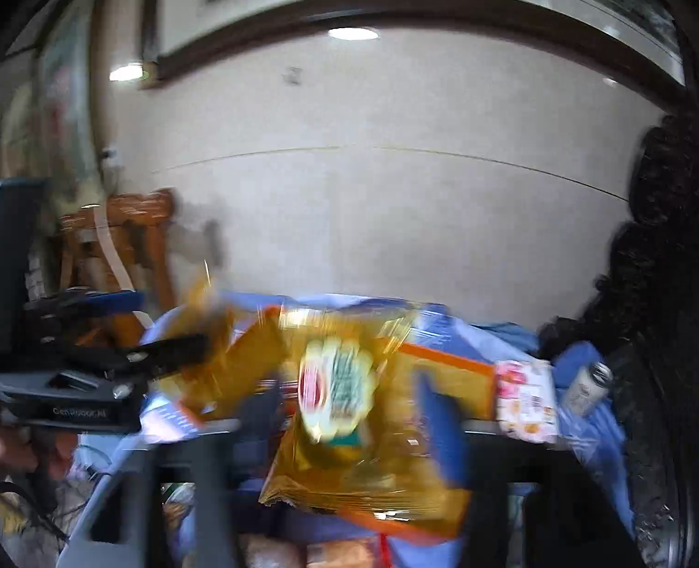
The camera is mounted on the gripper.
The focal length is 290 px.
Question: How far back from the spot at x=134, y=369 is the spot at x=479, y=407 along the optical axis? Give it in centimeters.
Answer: 20.2 cm farther.

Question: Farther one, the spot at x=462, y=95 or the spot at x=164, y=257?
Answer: The spot at x=164, y=257.

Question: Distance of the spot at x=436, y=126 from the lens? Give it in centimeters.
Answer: I'd estimate 35.3 cm.

